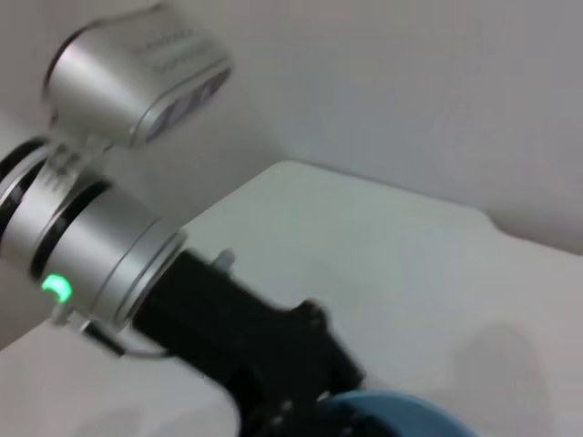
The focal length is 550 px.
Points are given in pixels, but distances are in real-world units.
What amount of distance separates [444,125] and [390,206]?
132 mm

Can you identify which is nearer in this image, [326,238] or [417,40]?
[417,40]

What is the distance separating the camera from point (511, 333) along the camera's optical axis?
1.379ft

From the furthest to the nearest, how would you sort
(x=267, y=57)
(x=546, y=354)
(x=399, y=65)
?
(x=267, y=57) > (x=399, y=65) > (x=546, y=354)

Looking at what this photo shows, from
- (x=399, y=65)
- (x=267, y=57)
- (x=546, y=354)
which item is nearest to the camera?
(x=546, y=354)

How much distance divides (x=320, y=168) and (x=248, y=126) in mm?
148

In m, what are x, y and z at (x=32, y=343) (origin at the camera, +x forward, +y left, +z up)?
(0.687, 0.327, -0.153)

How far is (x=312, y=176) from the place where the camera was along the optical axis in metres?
0.77

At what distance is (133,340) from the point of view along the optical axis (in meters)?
0.61

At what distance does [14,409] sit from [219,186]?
528 mm

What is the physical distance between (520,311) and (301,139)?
1.314ft

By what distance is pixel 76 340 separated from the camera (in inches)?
25.68

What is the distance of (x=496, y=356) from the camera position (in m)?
0.41

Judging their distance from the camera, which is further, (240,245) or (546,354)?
(240,245)

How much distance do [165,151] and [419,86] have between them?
55.3cm

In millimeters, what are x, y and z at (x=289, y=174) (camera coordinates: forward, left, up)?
(801, 12, 66)

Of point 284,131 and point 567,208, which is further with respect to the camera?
point 284,131

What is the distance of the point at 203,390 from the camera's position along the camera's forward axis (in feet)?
1.65

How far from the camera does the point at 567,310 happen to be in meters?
0.42

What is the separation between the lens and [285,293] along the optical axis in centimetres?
57.1

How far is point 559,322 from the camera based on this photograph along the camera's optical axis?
411mm

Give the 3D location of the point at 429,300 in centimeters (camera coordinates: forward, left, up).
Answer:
(48.1, -11.5, -7.1)

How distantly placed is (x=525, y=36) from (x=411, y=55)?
114 millimetres
